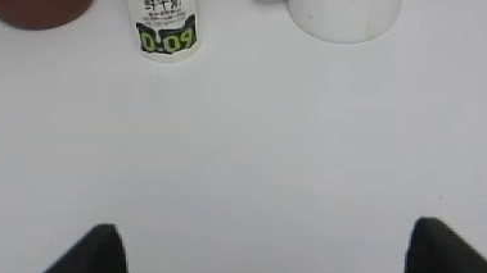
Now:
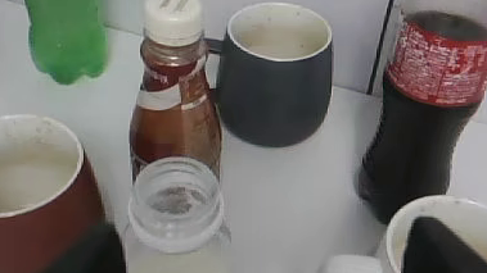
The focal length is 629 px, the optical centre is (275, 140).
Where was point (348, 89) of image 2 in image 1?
out of view
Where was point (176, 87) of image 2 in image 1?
out of view
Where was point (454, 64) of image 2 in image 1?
out of view
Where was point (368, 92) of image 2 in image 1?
out of view
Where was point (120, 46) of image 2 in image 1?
out of view
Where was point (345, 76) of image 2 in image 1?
out of view
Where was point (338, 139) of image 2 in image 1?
out of view
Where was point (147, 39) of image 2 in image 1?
out of view
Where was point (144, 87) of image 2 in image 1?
out of view
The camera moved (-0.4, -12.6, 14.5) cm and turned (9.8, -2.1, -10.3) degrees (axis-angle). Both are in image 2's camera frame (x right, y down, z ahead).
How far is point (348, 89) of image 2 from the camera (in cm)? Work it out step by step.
In image 1: out of view, so can't triangulate
Depth ≈ 53.9 cm
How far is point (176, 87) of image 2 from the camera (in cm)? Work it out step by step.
In image 1: out of view, so can't triangulate
Depth ≈ 34.4 cm
